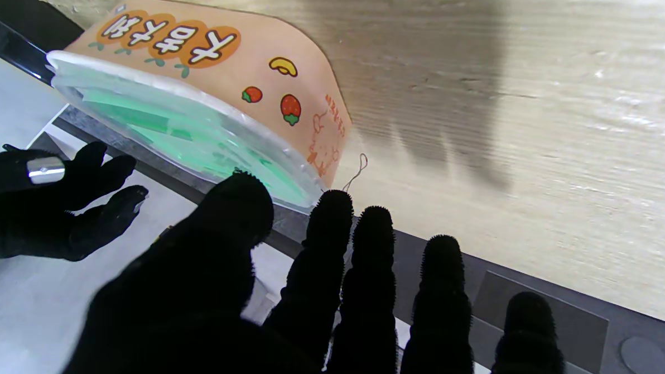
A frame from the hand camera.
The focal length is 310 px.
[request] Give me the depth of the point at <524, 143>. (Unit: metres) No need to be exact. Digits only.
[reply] 0.14
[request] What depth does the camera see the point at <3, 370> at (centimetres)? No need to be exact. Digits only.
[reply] 48
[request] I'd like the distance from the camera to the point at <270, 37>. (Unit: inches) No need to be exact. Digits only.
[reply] 5
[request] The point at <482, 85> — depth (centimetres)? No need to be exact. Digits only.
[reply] 12
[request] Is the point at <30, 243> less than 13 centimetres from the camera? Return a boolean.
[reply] False
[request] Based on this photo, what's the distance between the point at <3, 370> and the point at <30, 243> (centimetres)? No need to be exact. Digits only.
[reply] 50
